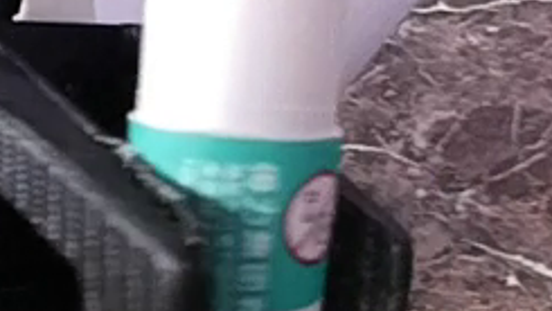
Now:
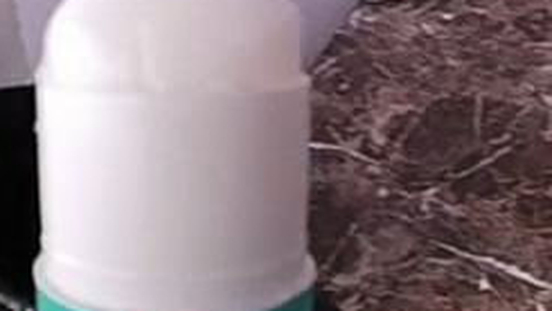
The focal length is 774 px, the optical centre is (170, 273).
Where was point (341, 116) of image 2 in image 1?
[385, 120]
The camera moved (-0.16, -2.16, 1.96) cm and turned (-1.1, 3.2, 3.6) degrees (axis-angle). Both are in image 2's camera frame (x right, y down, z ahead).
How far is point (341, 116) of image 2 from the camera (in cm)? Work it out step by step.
In image 1: (385, 120)
Lens distortion: too large to triangulate
Depth by eye ≈ 59.6 cm
